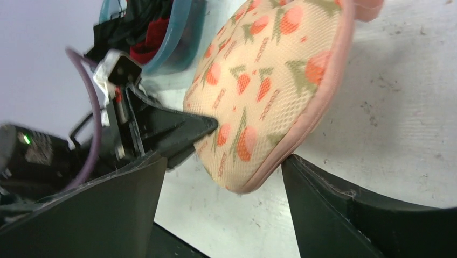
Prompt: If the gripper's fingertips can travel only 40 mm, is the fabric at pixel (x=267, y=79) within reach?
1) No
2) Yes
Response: 1

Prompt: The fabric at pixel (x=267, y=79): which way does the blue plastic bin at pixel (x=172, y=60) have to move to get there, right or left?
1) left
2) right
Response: 2

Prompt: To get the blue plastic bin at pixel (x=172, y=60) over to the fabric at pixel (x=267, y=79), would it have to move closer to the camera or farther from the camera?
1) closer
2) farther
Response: 1

